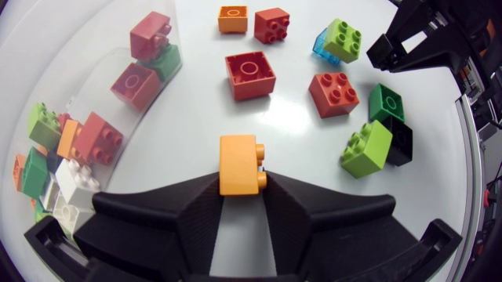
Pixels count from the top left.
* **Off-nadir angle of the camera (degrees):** 21
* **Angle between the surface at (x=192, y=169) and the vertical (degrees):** 90
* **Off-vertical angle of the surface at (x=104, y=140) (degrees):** 5
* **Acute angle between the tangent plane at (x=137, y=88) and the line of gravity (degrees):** 4
